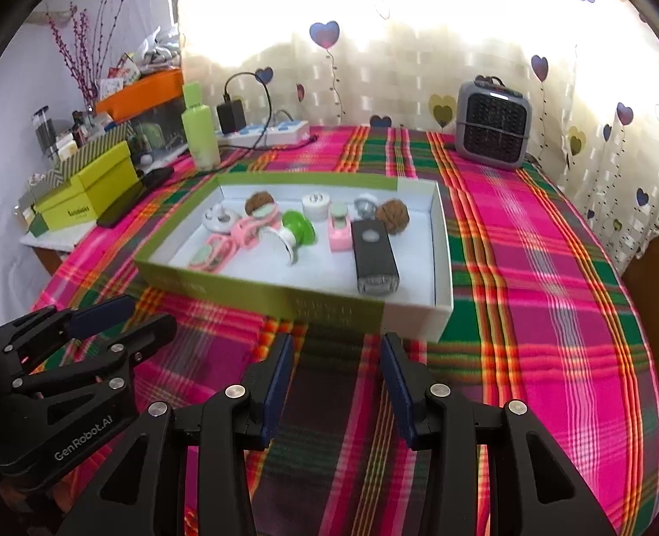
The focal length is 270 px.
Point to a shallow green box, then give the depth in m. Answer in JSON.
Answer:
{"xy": [249, 285], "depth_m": 0.154}

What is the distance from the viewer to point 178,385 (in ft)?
0.464

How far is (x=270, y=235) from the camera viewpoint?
19.4cm

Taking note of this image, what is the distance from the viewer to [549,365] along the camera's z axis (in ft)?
0.407

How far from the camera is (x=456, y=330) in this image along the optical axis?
155mm

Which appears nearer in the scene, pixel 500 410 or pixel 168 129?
pixel 500 410

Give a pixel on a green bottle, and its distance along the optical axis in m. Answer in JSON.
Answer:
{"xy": [201, 129], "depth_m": 0.343}

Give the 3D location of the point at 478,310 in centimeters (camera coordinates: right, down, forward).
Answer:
(10.4, 2.9, 16.4)

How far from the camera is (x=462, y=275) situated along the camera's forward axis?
18.8cm

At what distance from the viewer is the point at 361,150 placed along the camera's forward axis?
384 mm

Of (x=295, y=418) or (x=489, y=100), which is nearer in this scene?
(x=295, y=418)

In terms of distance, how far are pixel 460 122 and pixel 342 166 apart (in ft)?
0.640

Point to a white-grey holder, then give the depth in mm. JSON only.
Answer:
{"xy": [219, 218], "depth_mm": 235}

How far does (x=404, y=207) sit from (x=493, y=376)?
0.484 ft

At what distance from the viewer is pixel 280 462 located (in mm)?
109

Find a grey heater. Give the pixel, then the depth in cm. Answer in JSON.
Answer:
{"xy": [492, 125], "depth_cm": 29.2}

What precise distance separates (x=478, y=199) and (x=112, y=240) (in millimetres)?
473

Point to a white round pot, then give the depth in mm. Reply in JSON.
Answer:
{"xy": [316, 204], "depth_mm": 236}

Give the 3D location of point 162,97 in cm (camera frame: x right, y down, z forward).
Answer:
(-37.9, -38.8, 42.2)

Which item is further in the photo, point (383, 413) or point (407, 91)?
point (407, 91)

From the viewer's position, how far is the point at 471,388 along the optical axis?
0.127 metres

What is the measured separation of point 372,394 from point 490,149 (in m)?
0.374

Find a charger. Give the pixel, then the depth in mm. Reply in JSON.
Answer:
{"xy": [232, 116], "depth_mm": 429}
